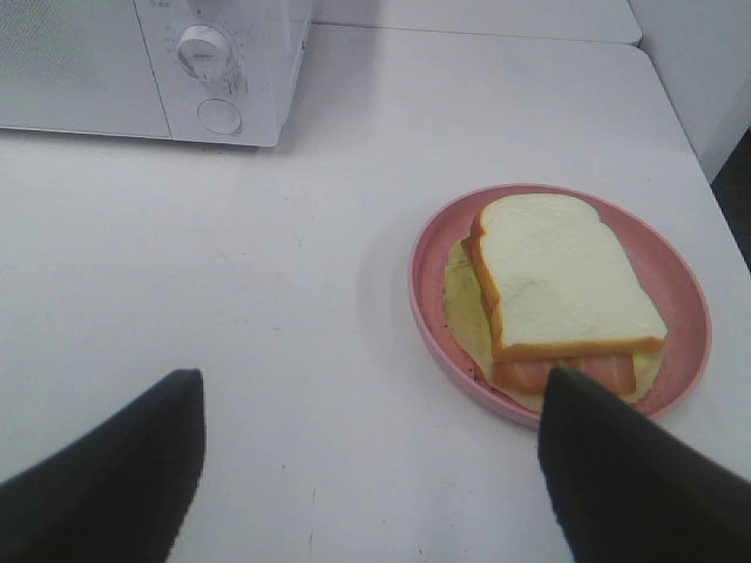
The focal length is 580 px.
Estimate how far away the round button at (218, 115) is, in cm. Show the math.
Real size ≈ 3.6 cm
Endpoints: (197, 112), (241, 120)
Size in the image = √((241 − 197)² + (120 − 112)²) = 45 px
Distance = focal length × real size ÷ size in the image = 580 × 3.6 ÷ 45 = 46.4 cm
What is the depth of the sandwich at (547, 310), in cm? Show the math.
Real size ≈ 12.5 cm
Endpoints: (469, 354), (631, 264)
Size in the image = √((631 − 469)² + (354 − 264)²) = 185 px
Distance = focal length × real size ÷ size in the image = 580 × 12.5 ÷ 185 = 39.2 cm
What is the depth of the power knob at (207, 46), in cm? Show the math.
Real size ≈ 3.9 cm
Endpoints: (193, 76), (216, 29)
Size in the image = √((216 − 193)² + (76 − 29)²) = 52 px
Distance = focal length × real size ÷ size in the image = 580 × 3.9 ÷ 52 = 43.5 cm
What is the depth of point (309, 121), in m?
0.57
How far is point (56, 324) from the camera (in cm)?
41.3
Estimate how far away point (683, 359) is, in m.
0.40
